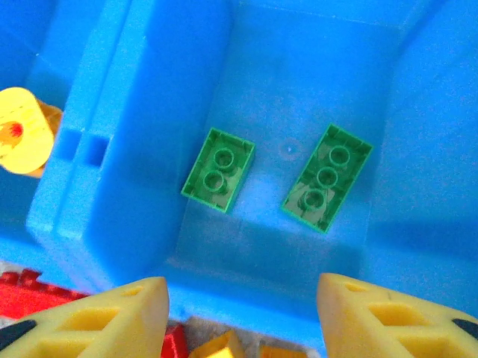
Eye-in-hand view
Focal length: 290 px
After exchanging the two side halves of this picture, would the right half contain the green brick @ column 319, row 192?
Answer: no
With x increasing rightward in the image, would sorting the list [the small red plastic brick @ column 175, row 347, the green brick @ column 319, row 192] by descending x leave it unchanged?
Answer: no
If the photo is rotated 90 degrees clockwise, which ends up farther right: the small red plastic brick @ column 175, row 347 or the green brick @ column 319, row 192?
Answer: the green brick
